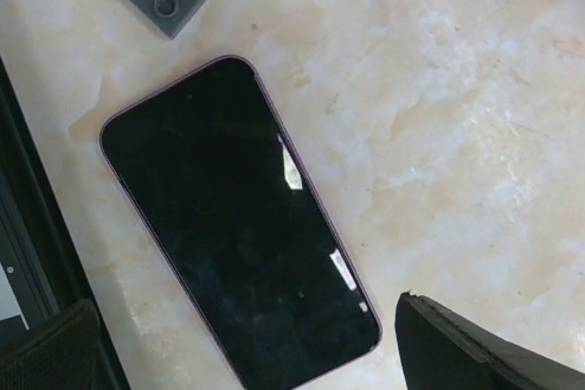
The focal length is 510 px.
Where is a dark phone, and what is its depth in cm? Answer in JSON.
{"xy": [198, 148], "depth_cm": 21.2}
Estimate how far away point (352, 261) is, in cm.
23.5
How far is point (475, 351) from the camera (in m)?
0.102
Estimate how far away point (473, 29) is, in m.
0.212
